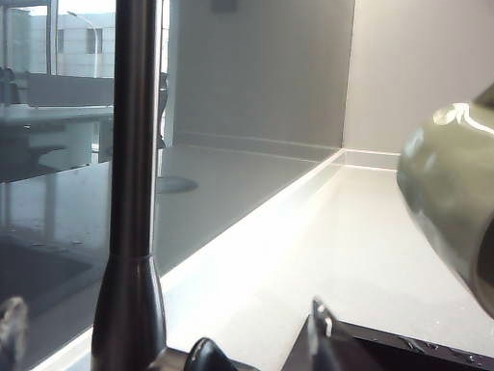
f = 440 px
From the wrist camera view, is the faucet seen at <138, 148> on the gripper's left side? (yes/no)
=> yes
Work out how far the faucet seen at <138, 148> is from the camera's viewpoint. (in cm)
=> 21.9
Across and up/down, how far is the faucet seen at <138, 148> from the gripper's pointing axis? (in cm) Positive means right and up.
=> -2.7, -3.0
